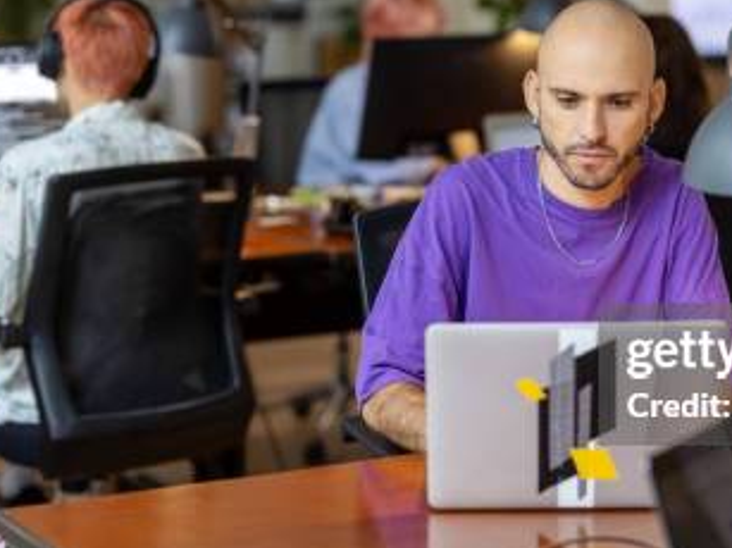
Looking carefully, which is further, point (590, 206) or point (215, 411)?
point (215, 411)

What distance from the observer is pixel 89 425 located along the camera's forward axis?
12.7 feet

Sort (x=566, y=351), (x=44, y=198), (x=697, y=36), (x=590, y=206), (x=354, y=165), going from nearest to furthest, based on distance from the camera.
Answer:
(x=566, y=351) < (x=590, y=206) < (x=44, y=198) < (x=354, y=165) < (x=697, y=36)

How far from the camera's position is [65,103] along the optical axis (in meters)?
4.07

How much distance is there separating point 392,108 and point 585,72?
2.43 meters

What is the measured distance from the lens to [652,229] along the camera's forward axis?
2855 mm

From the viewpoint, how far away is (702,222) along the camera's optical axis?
289 centimetres

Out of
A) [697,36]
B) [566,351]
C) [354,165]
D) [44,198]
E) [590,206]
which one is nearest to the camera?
[566,351]

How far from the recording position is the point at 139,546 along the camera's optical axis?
2.33 metres

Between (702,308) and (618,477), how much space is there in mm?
556

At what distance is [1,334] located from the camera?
3.84 m

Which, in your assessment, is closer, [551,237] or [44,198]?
[551,237]

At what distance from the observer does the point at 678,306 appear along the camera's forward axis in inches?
113

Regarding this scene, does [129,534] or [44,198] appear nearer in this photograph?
[129,534]

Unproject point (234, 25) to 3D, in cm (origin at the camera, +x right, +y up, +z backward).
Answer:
(-36, 69, -548)

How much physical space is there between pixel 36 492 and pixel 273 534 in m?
2.03

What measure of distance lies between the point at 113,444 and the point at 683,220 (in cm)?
147

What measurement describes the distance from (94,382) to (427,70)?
1.58m

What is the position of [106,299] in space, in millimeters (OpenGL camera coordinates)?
(-497, -47, -3846)

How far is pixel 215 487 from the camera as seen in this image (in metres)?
2.60

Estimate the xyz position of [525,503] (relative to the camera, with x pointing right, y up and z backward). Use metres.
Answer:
(0.19, -0.28, -2.39)

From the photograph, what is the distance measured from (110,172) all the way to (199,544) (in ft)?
4.87

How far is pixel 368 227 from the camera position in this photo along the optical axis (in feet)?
10.6
